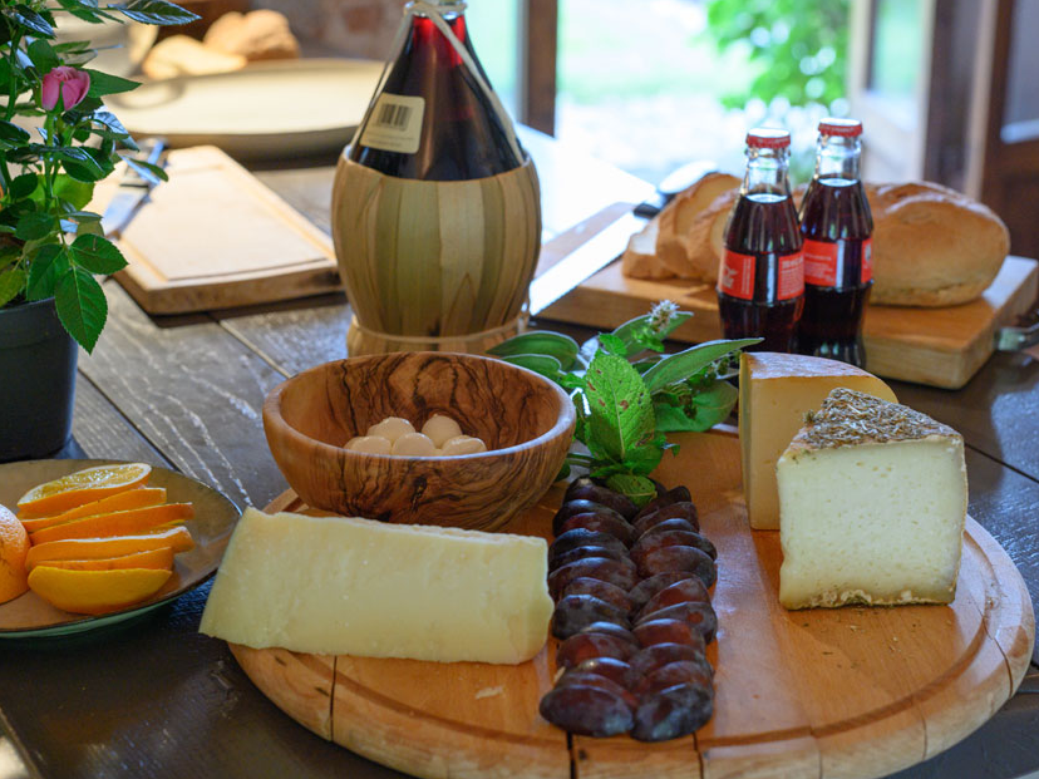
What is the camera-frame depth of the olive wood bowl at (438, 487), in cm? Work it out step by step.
Opposite edges: (261, 417), (572, 442)
Real size across the line of sight ≈ 21.8 cm
Apparent size = √((572 - 261)² + (442 - 417)²) = 312 px
Focal length ≈ 1280 px
Distance = focal length × real size / apparent size = 1280 × 21.8 / 312 = 89.4 cm
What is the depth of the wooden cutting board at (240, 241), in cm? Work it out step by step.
Opposite edges: (115, 240), (331, 240)
Real size across the line of sight ≈ 25.6 cm
Apparent size = 331 - 115 = 216 px
Distance = focal length × real size / apparent size = 1280 × 25.6 / 216 = 151.7 cm
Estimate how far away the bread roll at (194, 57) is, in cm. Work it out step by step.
Opposite edges: (141, 71), (246, 59)
Real size across the line of sight ≈ 19.0 cm
Apparent size = √((246 - 141)² + (71 - 59)²) = 106 px
Distance = focal length × real size / apparent size = 1280 × 19.0 / 106 = 229.4 cm
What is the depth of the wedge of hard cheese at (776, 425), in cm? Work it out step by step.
Opposite edges: (778, 353), (778, 529)
Real size across the line of sight ≈ 12.9 cm
Apparent size = 529 - 353 = 176 px
Distance = focal length × real size / apparent size = 1280 × 12.9 / 176 = 93.8 cm
